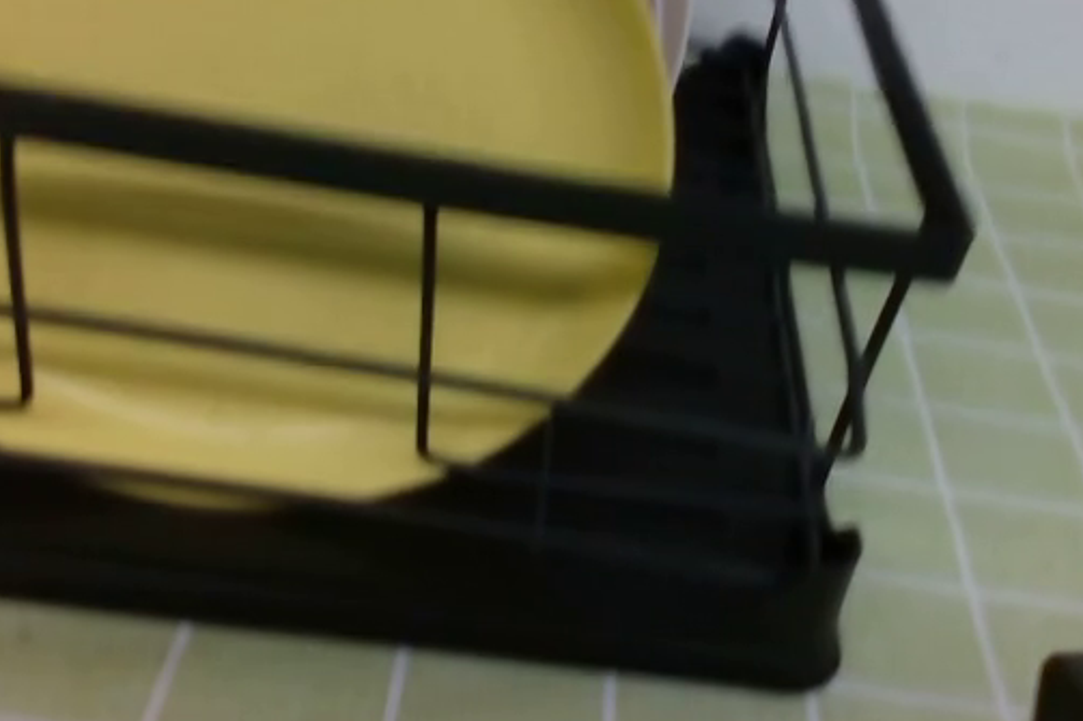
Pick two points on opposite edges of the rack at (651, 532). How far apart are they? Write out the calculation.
Physical size ≈ 21.2 cm
Edge pixels: (7, 269), (959, 269)
Apparent size = 959 − 7 = 952 px
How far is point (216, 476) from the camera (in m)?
0.326
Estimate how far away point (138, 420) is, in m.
0.335
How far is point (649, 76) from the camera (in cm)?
31.4
